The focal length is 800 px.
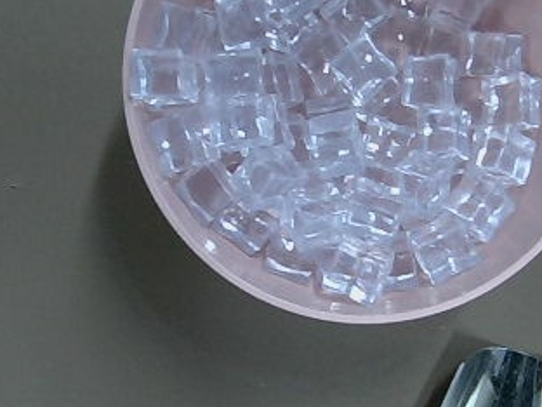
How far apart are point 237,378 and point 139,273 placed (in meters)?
0.07

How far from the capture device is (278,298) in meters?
0.33

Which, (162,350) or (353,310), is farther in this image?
(162,350)

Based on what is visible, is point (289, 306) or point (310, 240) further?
point (310, 240)

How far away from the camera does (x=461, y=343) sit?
421 millimetres

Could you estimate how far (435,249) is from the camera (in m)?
0.35

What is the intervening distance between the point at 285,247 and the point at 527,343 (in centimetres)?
15.5

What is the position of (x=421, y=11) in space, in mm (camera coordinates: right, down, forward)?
(71, -91, 386)

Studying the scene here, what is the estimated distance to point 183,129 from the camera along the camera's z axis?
1.113ft

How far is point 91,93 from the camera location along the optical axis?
1.397 feet

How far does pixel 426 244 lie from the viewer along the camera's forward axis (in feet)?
1.17

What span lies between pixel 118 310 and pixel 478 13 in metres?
0.23

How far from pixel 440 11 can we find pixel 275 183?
0.12 meters

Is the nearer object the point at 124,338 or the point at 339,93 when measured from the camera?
the point at 339,93

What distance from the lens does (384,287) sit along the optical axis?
1.139 feet

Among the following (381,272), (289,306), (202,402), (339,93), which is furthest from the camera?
(202,402)

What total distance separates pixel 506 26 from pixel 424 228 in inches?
4.16

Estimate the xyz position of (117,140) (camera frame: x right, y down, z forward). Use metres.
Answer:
(-0.080, -0.033, 0.425)

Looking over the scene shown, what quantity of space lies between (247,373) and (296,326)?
3.6cm

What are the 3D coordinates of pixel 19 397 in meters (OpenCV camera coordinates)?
(-0.132, 0.102, 0.419)

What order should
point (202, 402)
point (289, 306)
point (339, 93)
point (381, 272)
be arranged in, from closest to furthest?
point (289, 306)
point (381, 272)
point (339, 93)
point (202, 402)

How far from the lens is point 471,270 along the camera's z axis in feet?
1.12

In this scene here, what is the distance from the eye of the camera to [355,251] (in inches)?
13.88
